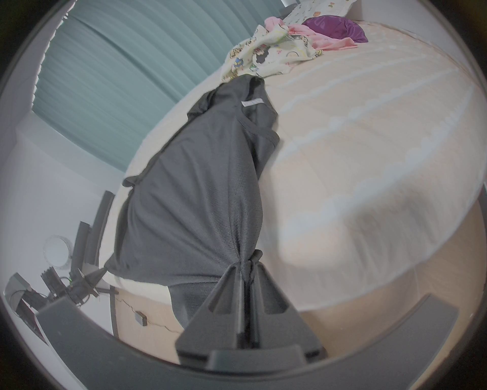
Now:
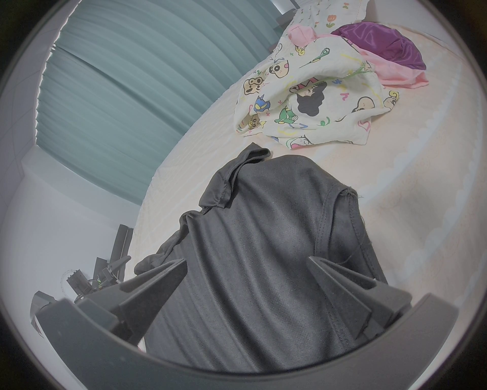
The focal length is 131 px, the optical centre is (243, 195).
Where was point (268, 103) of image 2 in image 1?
[241, 60]
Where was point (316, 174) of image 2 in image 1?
[254, 80]
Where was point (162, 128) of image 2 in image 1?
[158, 96]
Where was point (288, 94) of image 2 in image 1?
[252, 54]
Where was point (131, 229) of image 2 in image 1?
[116, 196]
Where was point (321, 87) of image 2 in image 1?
[267, 49]
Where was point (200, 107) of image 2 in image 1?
[196, 79]
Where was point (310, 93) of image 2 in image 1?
[262, 52]
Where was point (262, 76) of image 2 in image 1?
[242, 47]
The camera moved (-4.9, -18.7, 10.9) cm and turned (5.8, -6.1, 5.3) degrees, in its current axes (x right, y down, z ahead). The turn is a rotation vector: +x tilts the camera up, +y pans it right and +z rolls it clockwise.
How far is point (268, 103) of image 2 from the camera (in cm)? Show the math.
Same point in image 1: (241, 60)
Lens distortion: too large to triangulate
Estimated depth ≈ 18.3 cm
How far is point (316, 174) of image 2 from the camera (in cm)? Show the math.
Same point in image 1: (254, 80)
Lens distortion: too large to triangulate
Estimated depth ≈ 12.1 cm
